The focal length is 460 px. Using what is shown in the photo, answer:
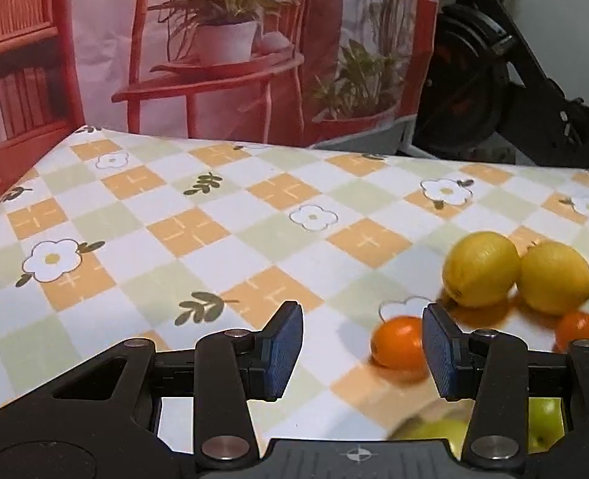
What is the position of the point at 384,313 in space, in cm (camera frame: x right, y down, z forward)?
(6.5, 5.5, 32.8)

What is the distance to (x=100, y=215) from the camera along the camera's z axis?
0.411m

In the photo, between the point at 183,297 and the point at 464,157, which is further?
the point at 464,157

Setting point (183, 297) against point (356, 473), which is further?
point (183, 297)

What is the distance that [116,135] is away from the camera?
1.846ft

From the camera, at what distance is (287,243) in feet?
1.285

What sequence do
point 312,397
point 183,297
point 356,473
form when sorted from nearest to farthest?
1. point 356,473
2. point 312,397
3. point 183,297

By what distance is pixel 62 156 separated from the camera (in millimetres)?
501

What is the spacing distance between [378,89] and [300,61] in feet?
1.042

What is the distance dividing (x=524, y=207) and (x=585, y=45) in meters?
1.171

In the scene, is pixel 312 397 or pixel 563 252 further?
pixel 563 252

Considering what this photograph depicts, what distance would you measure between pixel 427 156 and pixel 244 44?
80.2cm

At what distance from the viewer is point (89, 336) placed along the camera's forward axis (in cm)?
29.6

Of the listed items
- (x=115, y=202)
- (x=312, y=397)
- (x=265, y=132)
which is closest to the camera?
(x=312, y=397)

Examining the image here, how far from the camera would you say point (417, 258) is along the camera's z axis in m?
0.380

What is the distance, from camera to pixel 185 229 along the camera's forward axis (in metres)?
0.402

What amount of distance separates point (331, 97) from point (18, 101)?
0.763 meters

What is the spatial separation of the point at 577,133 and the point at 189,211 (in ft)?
3.885

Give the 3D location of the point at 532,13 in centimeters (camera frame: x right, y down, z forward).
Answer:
(81.1, -78.5, 129.4)

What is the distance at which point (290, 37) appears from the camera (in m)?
0.958

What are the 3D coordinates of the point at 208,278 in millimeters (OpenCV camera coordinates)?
(-67, 30, 353)

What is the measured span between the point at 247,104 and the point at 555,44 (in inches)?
42.81

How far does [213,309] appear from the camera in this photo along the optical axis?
0.326 meters
